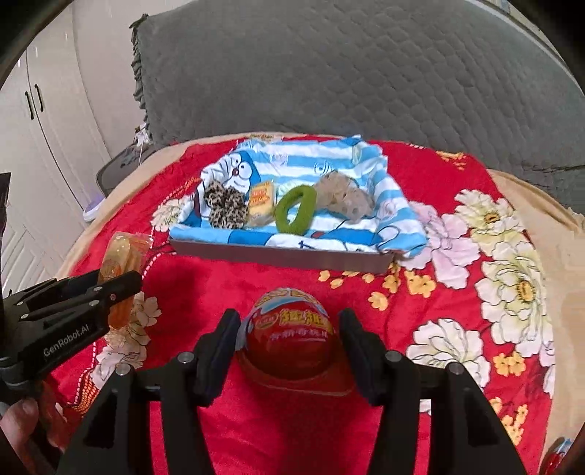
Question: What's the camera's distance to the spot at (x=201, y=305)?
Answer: I'd estimate 25.3 centimetres.

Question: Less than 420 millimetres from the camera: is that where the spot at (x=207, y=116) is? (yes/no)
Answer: No

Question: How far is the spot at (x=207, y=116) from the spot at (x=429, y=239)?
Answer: Just about 70.6 centimetres.

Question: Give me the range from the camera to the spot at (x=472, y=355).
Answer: Roughly 16.1 centimetres.

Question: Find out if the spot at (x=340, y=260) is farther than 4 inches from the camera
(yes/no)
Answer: Yes

